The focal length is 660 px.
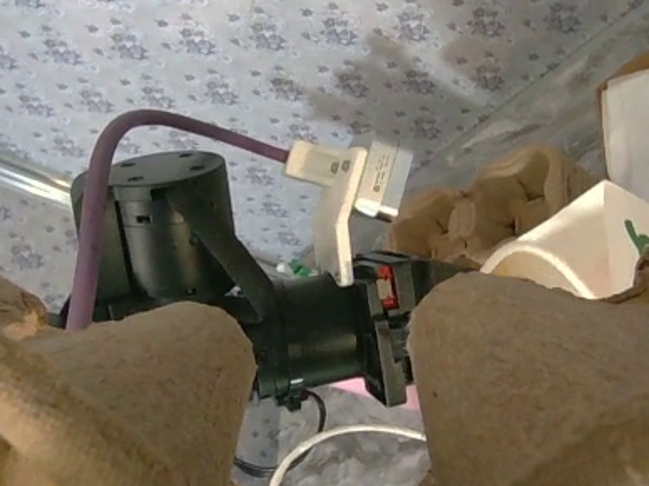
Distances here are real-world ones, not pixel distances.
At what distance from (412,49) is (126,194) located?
1.954 ft

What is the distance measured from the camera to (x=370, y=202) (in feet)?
1.066

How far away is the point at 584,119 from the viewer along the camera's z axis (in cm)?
71.3

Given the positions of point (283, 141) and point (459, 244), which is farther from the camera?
point (283, 141)

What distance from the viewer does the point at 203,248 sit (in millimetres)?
283

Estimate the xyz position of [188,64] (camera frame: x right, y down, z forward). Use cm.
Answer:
(-17.3, -22.7, 82.3)

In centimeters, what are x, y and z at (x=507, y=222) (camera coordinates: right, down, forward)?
(17.2, -1.9, 61.2)

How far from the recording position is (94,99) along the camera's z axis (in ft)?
2.877

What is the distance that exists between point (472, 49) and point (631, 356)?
0.778m

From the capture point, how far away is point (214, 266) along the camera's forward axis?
290mm

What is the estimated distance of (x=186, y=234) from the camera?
0.278m

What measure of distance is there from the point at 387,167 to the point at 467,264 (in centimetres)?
29.2

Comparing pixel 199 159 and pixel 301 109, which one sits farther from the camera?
pixel 301 109

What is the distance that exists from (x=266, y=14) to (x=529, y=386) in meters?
0.749

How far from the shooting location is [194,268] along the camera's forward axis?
0.285 metres

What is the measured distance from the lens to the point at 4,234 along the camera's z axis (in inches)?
37.29

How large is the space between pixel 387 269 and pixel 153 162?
0.394 ft

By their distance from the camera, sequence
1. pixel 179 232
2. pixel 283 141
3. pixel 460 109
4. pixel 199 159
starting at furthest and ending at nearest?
pixel 283 141 > pixel 460 109 > pixel 199 159 > pixel 179 232

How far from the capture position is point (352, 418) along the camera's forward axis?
2.863ft

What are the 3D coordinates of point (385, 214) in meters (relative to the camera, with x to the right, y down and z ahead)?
(0.031, -0.015, 0.330)

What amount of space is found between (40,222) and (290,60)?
468mm

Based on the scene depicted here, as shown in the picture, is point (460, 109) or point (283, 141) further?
point (283, 141)

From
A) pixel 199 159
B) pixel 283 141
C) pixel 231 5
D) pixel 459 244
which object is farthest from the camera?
pixel 283 141
